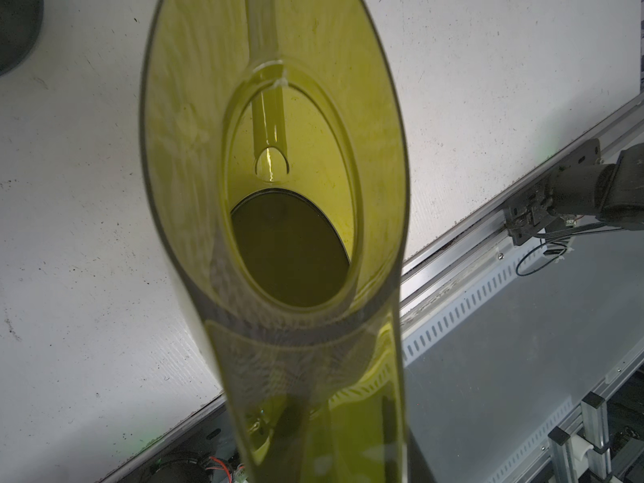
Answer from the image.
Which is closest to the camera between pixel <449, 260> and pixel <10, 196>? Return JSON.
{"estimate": "pixel <10, 196>"}
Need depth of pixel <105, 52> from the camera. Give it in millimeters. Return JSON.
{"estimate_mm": 223}
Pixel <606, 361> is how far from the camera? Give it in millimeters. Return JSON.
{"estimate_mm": 564}
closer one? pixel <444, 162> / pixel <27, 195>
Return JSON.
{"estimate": "pixel <27, 195>"}
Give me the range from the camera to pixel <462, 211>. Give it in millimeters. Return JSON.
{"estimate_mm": 368}
